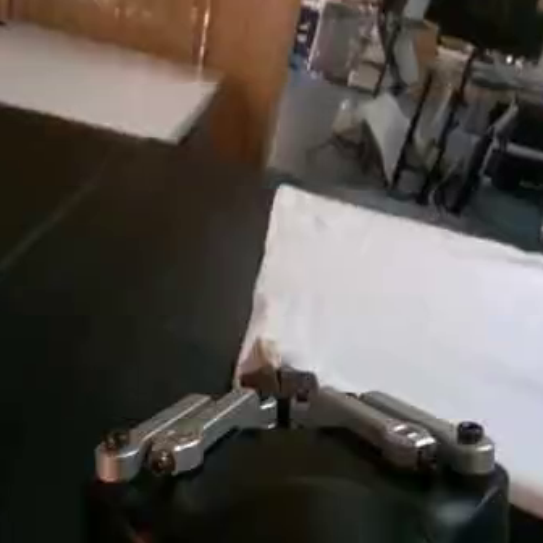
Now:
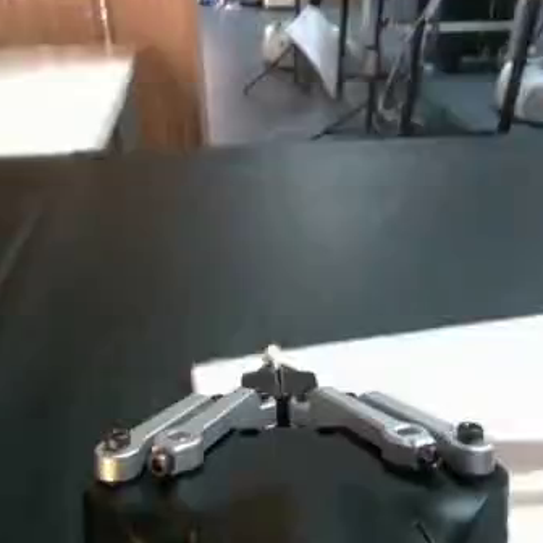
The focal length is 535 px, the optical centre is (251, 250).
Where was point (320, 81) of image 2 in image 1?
[380, 163]
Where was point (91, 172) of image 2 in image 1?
[160, 158]
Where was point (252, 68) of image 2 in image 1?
[320, 134]
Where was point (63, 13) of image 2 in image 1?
[170, 31]
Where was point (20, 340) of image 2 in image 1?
[67, 258]
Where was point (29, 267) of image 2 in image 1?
[89, 210]
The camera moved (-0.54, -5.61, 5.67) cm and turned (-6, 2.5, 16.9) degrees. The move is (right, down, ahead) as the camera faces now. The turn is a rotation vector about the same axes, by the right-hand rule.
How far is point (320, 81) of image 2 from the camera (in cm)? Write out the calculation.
In image 1: (380, 163)
Lens distortion: small
Without the rotation = (380, 163) rotated by (6, -2.5, -16.9) degrees = (319, 75)
Parallax in y = 75 − 81 = -6 px, too small to triangulate
Depth ≈ 367.2 cm
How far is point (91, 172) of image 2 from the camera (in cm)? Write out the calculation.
In image 1: (160, 158)
Lens distortion: small
Without the rotation = (160, 158) rotated by (6, -2.5, -16.9) degrees = (102, 134)
Parallax in y = 134 − 172 = -38 px
Pixels from centre = 134 − 250 = -116 px
Depth = (focal length × move down − pixels from centre × move ahead) / parallax = (535 × (-5.61) − (-116) × 5.67) / (-38) = (-3001.35 − (-657.72)) / (-38) = -2343.63 / (-38) = 61.7 cm
